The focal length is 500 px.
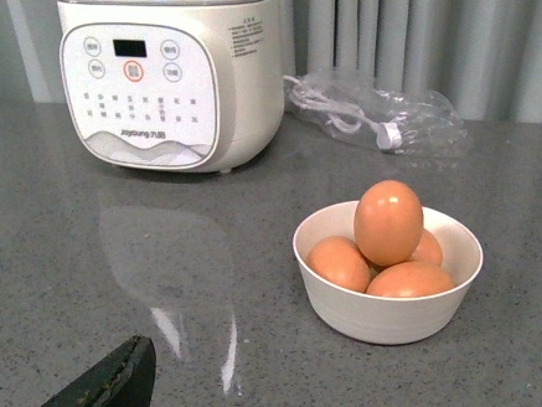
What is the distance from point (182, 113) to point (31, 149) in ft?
0.84

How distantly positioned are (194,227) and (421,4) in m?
0.43

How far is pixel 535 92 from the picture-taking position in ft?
2.21

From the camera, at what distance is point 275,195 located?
48.2 cm

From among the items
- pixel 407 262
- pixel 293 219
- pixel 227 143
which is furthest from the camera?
pixel 227 143

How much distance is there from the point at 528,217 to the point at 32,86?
0.72 m

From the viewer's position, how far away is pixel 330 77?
66.8cm

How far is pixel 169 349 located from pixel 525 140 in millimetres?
525

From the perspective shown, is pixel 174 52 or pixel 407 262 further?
pixel 174 52

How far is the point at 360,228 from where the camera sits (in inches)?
11.83

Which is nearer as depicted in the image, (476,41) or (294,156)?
(294,156)

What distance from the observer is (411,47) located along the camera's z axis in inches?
26.21

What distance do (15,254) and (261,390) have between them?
0.24 metres

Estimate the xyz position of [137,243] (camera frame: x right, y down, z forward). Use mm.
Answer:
(-108, 33, 409)

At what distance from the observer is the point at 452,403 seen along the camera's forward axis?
251 mm

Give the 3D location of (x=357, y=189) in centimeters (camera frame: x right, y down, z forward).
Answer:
(8.8, -1.4, 49.4)

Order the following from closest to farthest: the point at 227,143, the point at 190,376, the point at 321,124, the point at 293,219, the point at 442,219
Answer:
the point at 190,376
the point at 442,219
the point at 293,219
the point at 227,143
the point at 321,124

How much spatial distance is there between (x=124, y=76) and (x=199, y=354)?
27.8 cm

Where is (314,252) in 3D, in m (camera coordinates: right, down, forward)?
(0.028, 0.032, 0.319)

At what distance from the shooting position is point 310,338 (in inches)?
11.87

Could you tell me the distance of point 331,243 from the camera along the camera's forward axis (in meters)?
0.32

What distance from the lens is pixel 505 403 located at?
24.9cm

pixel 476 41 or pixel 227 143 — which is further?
pixel 476 41
